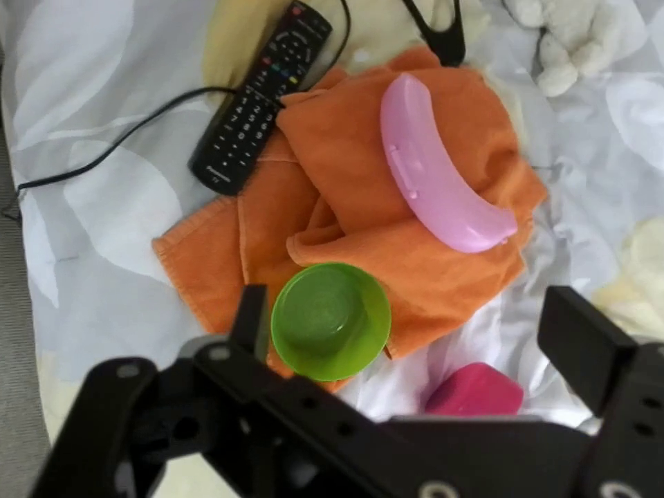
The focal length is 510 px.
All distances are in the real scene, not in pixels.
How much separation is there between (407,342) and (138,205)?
30.7cm

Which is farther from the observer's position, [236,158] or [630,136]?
[630,136]

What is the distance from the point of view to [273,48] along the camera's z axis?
0.501 metres

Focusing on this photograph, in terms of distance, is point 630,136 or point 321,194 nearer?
point 321,194

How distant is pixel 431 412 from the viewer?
56.9cm

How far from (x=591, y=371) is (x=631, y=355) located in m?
0.013

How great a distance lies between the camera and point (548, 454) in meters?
0.089

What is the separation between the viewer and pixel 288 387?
0.095m

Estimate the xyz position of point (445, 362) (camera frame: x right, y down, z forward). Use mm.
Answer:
(134, 134, 609)

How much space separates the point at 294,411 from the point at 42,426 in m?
1.194

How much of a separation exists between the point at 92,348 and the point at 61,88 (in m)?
0.239

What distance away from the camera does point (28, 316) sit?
1036mm

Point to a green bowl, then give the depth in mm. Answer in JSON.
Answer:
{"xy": [331, 321], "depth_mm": 540}

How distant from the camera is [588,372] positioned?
0.447 ft

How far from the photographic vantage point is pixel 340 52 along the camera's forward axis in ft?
1.788

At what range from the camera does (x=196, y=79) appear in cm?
48.1

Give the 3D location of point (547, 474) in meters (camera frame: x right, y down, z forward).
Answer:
(0.035, 0.037, 0.085)

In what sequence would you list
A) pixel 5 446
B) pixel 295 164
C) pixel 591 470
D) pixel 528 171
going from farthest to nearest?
pixel 5 446, pixel 528 171, pixel 295 164, pixel 591 470
